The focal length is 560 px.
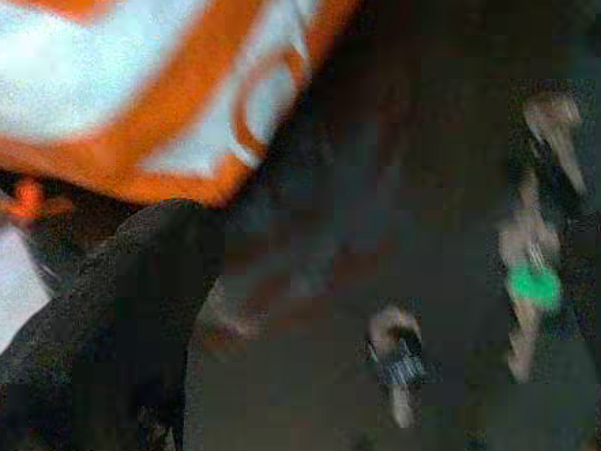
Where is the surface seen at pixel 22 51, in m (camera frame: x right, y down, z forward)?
(-0.101, -0.064, 0.204)

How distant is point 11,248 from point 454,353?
246 millimetres

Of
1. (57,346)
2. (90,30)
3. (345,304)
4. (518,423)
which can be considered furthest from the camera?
(345,304)

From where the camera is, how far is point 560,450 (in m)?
0.234

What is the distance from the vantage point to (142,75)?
0.759 ft

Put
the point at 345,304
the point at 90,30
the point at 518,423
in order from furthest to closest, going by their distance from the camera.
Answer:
the point at 345,304 > the point at 518,423 > the point at 90,30

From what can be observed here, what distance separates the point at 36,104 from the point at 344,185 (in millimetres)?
151

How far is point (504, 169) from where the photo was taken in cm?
28.1

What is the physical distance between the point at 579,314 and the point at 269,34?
0.217m

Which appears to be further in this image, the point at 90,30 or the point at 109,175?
the point at 109,175

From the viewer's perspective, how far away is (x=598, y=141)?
0.277 m

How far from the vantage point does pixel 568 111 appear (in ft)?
0.939

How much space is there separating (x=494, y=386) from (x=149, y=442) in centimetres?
20.5

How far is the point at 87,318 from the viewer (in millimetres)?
67

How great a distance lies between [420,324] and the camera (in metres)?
0.261

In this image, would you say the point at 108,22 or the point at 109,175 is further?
the point at 109,175

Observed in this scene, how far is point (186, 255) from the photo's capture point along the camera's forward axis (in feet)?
0.291

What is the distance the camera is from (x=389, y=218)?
0.286 metres

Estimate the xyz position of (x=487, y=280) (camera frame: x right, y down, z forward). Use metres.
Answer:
(0.089, 0.026, 0.262)

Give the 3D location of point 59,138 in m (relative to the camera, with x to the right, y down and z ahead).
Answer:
(-0.103, -0.038, 0.243)

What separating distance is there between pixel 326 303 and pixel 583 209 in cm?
13.5

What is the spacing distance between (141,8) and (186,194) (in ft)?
0.353
